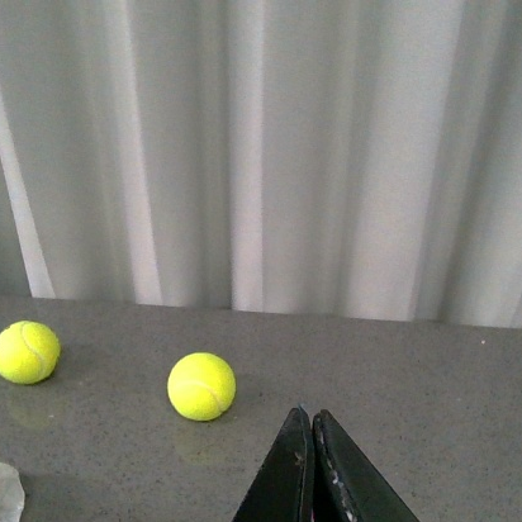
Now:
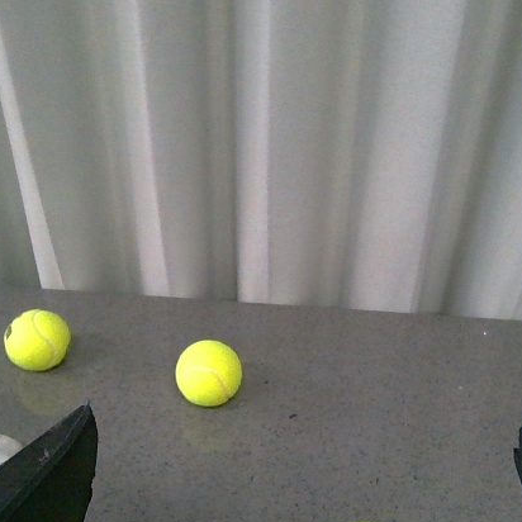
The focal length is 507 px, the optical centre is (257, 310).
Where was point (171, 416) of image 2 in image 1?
[163, 430]
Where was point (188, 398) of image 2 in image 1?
[180, 412]
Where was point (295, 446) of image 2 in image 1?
hidden
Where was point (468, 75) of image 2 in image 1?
[465, 80]
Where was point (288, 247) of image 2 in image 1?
[283, 254]
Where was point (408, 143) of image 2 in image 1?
[405, 149]
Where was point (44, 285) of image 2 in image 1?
[35, 294]
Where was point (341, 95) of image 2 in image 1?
[336, 100]
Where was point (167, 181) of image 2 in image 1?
[159, 188]
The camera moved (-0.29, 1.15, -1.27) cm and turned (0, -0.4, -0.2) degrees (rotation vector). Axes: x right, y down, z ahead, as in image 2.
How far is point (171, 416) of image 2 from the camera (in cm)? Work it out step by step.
In image 1: (163, 430)
Lens distortion: small
Without the rotation = (163, 430) rotated by (0, 0.4, 0.2) degrees = (166, 430)
Disparity in y = 430 - 416 = 14 px
Pixels from centre = 430 - 310 = 120 px
Depth = (focal length * move down - pixels from centre * move ahead) / disparity = (507 * 1.15 - 120 * (-1.27)) / 14 = (583.05 - (-152.4)) / 14 = 735.45 / 14 = 52.5 cm
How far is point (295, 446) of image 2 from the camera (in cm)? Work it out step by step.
In image 1: hidden, so can't triangulate
Depth: about 48.6 cm
